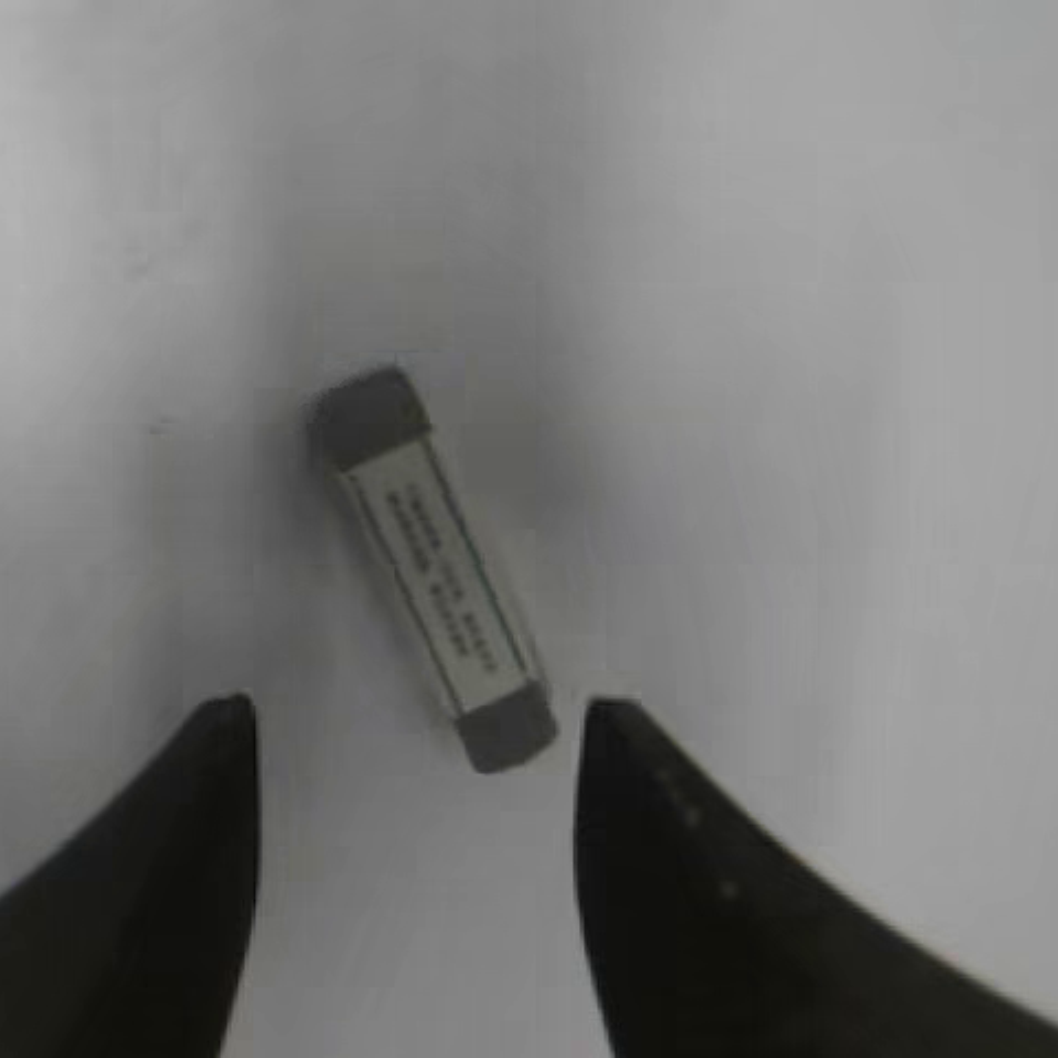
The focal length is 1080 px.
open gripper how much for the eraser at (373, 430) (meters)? approx. 0.015 meters
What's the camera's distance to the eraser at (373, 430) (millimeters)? approx. 156 millimeters
